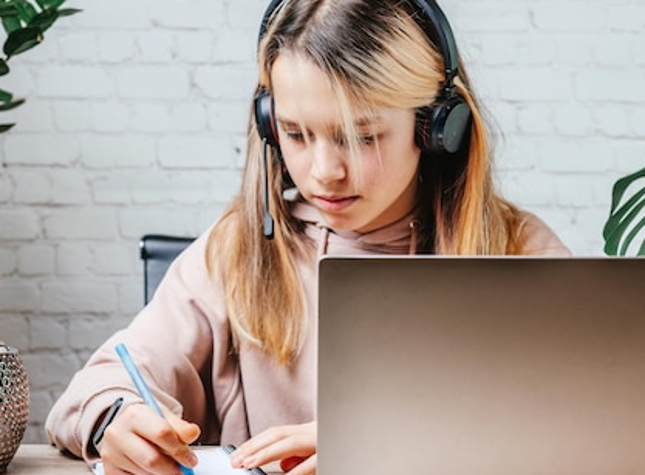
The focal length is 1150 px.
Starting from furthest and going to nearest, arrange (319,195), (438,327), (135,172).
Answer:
1. (135,172)
2. (319,195)
3. (438,327)

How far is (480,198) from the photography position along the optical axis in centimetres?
144

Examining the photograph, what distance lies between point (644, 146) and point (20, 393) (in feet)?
5.66

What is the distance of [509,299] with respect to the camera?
86cm

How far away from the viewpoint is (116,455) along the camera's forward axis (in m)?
1.08

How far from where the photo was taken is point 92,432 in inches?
46.4

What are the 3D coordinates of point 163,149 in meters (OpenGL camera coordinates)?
(-0.34, 0.19, -2.45)

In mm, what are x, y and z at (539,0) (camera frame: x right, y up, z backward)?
(460, 504, -2480)

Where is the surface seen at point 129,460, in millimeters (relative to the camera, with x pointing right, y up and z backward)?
(-182, -210, -1077)

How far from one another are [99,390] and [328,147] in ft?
1.22

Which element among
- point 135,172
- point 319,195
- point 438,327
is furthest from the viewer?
point 135,172

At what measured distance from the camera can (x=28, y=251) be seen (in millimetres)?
2451

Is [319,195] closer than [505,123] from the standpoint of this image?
Yes

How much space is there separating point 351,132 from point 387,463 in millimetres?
511

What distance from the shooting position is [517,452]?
87cm

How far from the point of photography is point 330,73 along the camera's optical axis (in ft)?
4.30

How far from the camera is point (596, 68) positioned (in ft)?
8.17

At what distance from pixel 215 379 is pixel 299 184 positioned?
33 centimetres

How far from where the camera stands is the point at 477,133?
1412 mm

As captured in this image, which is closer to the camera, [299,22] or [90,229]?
[299,22]

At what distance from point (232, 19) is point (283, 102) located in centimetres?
115

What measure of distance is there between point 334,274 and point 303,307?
634 mm

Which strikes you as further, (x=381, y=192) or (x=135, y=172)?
(x=135, y=172)
